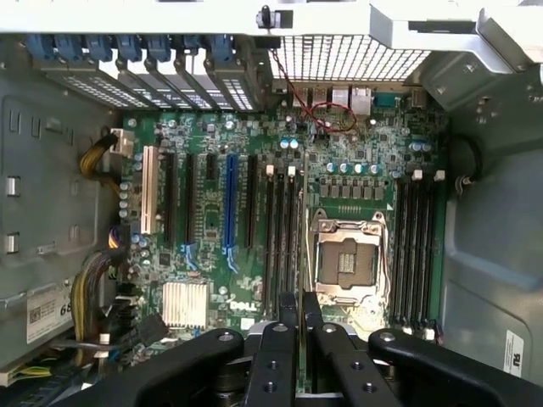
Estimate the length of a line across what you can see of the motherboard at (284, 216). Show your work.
Physical span ≈ 31.7 cm
Edge pixels: (121, 220), (441, 213)
Span in pixels = √((441 − 121)² + (220 − 213)²) = 320 px
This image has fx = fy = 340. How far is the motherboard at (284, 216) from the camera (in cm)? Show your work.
Distance from the camera = focal length × physical span ÷ span in pixels = 340 × 31.7 ÷ 320 = 33.7 cm
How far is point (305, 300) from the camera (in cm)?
14.4
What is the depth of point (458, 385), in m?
0.081
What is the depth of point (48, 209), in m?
0.254
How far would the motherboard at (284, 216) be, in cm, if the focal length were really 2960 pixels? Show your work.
Distance from the camera = focal length × physical span ÷ span in pixels = 2960 × 31.7 ÷ 320 = 293.2 cm
